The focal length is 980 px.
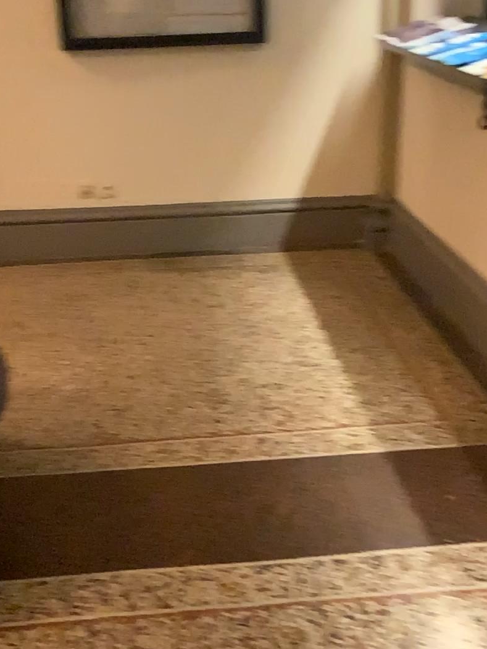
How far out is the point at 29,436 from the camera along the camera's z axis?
3.12 metres

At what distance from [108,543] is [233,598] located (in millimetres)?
409

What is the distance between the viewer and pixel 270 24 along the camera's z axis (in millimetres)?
4742

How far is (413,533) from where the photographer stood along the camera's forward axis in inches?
101

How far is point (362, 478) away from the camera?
284cm

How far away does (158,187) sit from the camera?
499cm

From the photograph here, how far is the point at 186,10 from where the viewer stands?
4698 mm

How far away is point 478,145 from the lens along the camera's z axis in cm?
401

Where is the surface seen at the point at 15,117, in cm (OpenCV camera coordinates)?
(-110, -99, 481)

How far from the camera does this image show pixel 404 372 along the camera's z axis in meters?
3.56

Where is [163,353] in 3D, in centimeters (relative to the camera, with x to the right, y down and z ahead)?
(-31, 11, 376)

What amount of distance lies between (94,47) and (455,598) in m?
3.33

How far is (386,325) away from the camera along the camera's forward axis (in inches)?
158

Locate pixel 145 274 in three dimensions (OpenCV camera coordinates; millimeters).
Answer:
(-468, -234, 4697)
